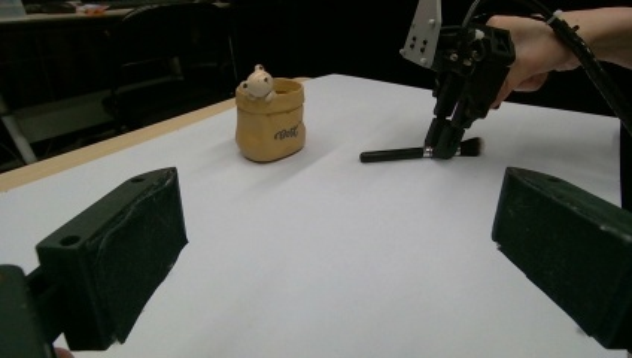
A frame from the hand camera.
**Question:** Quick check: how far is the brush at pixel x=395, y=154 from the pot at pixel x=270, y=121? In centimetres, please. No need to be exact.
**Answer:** 15cm

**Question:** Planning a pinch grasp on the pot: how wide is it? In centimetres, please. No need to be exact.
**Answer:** 7cm

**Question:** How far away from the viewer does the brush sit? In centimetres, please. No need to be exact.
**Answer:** 38cm

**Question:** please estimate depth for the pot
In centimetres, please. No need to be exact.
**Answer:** 35cm

